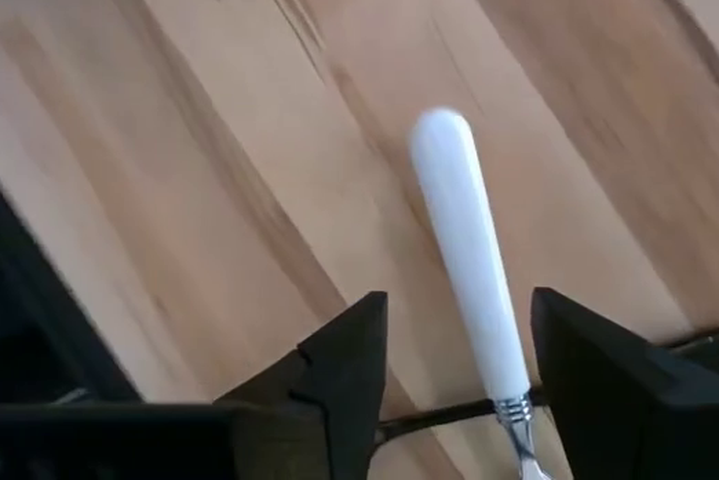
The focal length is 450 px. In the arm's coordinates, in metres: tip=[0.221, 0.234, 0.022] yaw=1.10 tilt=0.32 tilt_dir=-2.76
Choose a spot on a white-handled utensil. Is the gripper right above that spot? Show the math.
White-handled utensil: pixel (462, 280)
Going straight down, the gripper lands at: (473, 286)
Offset right in the image ~ -0.003 m
Offset up in the image ~ 0.002 m
Image right, in the arm's axes = (cos(yaw), sin(yaw)) = (cos(1.10), sin(1.10)) = (0.454, 0.891)
Image up, in the arm's axes = (-sin(yaw), cos(yaw)) = (-0.891, 0.454)
Move = offset right * image right + offset up * image up = -0.003 * (0.454, 0.891) + 0.002 * (-0.891, 0.454) = (-0.003, -0.002) m
New position = tip + move = (0.221, 0.234) + (-0.003, -0.002) = (0.218, 0.232) m
Length of the move = sqrt((-0.003)**2 + (-0.002)**2) = 0.004 m
Lined up (within 0.02 m)? 0.004 < 0.02, so yes
